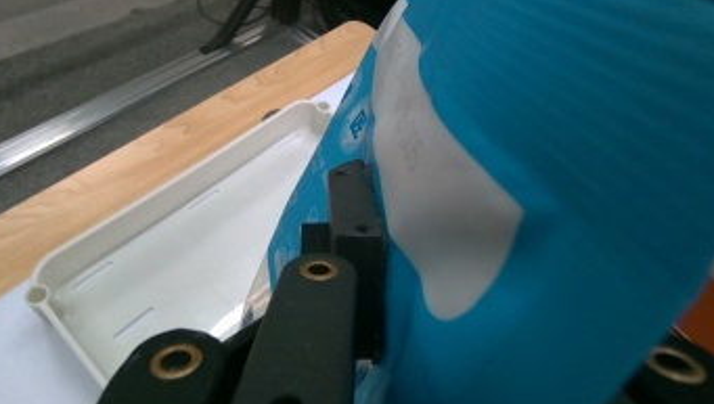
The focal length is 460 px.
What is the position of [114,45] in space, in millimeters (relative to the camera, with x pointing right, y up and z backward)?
(-803, 519, -1428)

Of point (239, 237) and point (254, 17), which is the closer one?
point (239, 237)

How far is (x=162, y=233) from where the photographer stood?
1.289ft

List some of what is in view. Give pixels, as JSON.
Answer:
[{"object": "bag", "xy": [570, 151]}]

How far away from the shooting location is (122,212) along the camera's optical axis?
355 mm

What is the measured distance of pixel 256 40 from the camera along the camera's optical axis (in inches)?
62.80

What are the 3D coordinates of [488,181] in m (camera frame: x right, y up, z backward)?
(0.019, 0.003, -0.068)

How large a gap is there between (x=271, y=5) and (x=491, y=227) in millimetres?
1850

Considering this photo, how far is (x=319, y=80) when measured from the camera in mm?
586

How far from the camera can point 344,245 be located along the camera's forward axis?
8.5cm

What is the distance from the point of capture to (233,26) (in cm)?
151.6

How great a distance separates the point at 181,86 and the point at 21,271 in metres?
1.14

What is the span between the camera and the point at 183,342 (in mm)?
61

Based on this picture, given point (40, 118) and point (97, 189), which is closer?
point (97, 189)

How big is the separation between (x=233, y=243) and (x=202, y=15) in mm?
1485

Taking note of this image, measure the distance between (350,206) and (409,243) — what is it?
0.02 meters

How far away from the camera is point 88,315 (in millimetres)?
339

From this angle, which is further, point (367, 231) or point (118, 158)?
point (118, 158)
